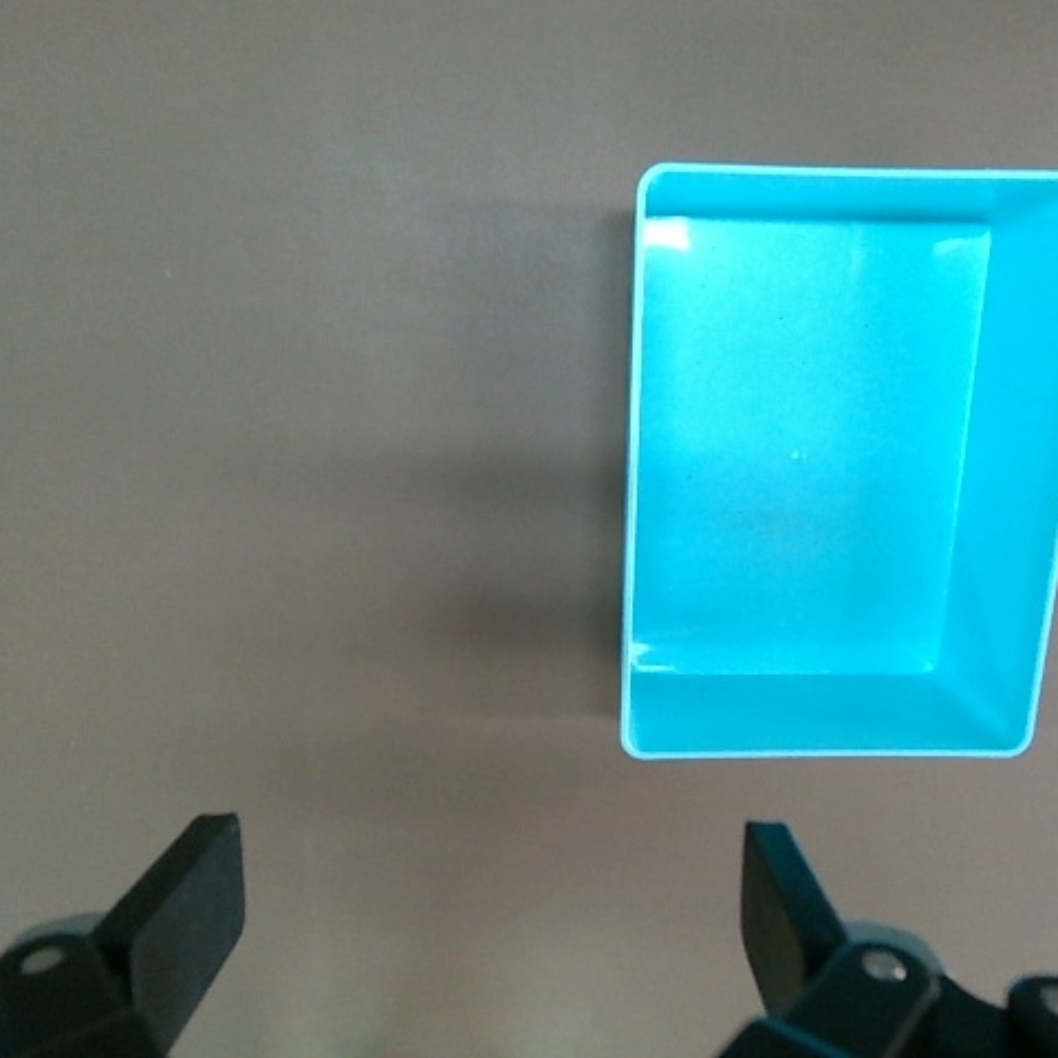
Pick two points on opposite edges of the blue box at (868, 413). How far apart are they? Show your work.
True size ≈ 31.6 cm
Edge pixels: (859, 752), (875, 170)
Size in the image = √((875 - 859)² + (752 - 170)²) = 582 px
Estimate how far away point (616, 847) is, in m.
0.612
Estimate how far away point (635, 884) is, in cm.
62.0
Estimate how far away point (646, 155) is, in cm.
50.7
